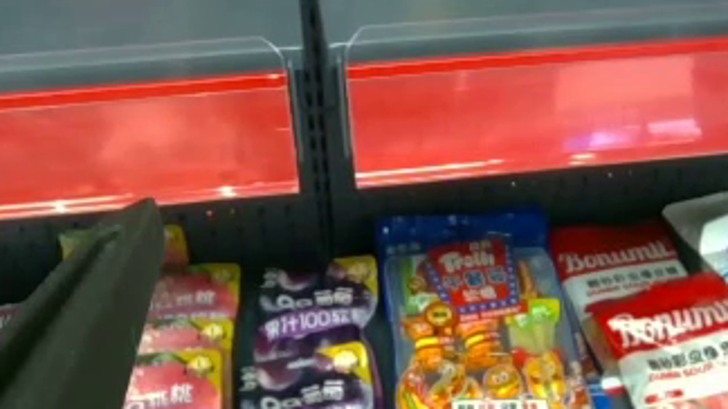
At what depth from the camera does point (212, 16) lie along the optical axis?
251mm

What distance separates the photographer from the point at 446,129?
0.237m

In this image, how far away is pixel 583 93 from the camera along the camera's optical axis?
0.236 m

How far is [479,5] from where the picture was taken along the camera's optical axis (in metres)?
0.245

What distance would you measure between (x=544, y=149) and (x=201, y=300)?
48.3 cm

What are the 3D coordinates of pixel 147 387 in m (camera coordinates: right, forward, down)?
(-0.170, 0.580, 0.146)

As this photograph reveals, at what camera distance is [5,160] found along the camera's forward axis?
0.782ft

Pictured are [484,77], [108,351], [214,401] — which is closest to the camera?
[108,351]

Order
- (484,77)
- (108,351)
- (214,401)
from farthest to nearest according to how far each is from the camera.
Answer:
(214,401) > (484,77) > (108,351)

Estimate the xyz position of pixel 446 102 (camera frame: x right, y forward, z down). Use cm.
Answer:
(2.7, 23.4, -3.2)

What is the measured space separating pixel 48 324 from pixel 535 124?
0.179 meters

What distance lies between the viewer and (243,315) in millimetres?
666

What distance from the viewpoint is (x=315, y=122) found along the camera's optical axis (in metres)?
0.244

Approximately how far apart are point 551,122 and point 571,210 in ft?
1.720

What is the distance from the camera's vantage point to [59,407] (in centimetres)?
8.4

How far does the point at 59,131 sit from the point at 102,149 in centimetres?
1.4

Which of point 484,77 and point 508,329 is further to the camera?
point 508,329

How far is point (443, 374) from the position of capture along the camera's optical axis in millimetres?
583

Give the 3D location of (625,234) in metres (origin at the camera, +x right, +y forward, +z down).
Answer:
(0.264, 0.722, 0.031)

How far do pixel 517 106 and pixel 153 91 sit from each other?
0.374 ft

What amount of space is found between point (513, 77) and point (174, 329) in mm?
478

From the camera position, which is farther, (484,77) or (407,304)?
(407,304)

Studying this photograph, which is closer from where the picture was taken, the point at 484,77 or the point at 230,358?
the point at 484,77
